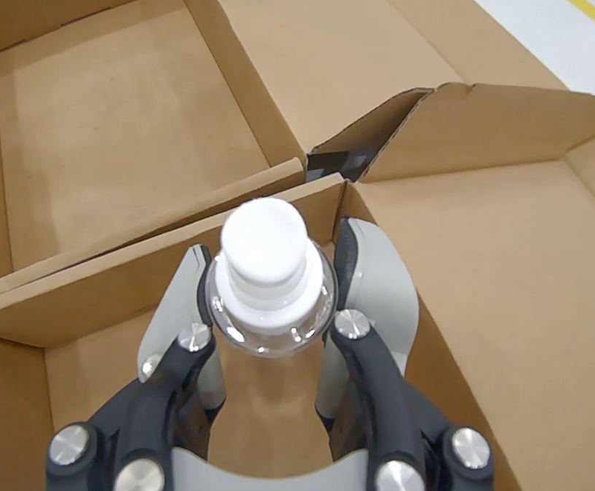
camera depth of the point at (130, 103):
29.2 centimeters
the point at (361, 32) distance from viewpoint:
29.1 centimeters
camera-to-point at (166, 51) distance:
31.5 centimeters
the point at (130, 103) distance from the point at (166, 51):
6.7 centimeters
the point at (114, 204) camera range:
25.4 centimeters
